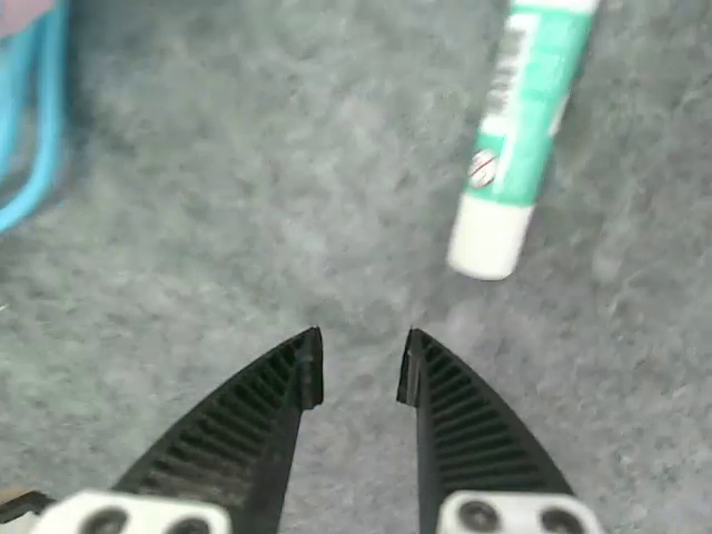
Please report how much more distance separates the camera from pixel (590, 413) than from pixel (23, 240). [cm] Number only. 2.8
